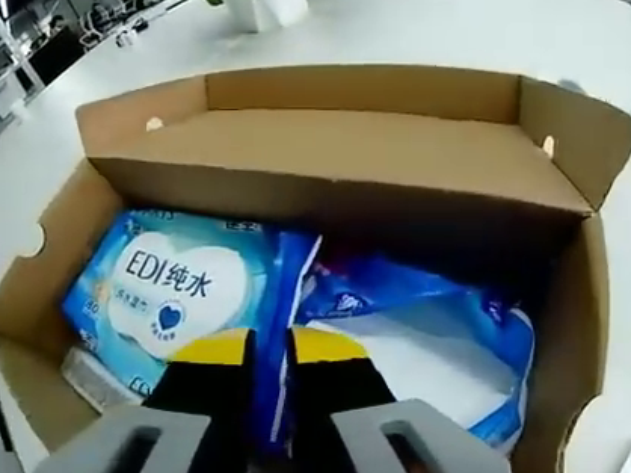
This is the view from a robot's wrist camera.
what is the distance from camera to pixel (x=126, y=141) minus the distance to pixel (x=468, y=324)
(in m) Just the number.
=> 0.096
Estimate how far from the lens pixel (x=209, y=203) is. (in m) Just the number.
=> 0.166
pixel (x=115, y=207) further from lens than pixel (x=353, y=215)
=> yes
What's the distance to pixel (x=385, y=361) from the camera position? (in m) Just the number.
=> 0.113
